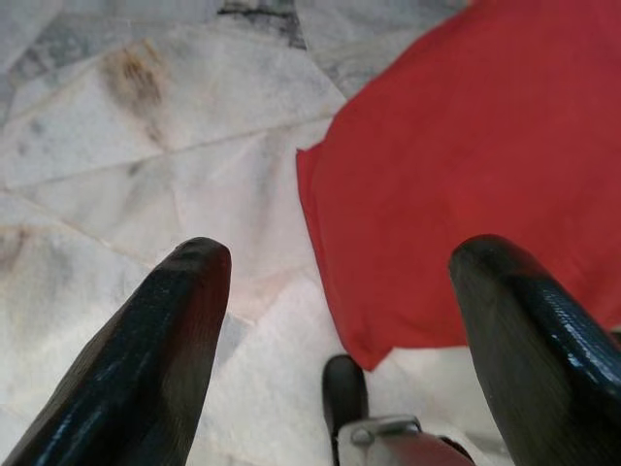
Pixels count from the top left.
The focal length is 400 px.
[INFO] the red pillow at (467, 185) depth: 36.8 centimeters
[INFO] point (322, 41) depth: 76.3 centimeters
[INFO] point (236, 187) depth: 70.1 centimeters
